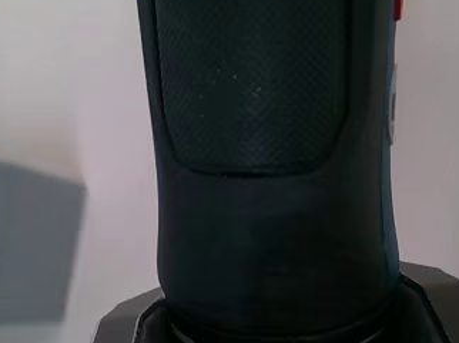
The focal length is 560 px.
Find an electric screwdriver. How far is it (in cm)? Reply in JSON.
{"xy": [264, 7], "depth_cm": 6.1}
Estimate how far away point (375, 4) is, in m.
0.06
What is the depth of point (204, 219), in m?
0.07
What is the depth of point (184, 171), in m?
0.07
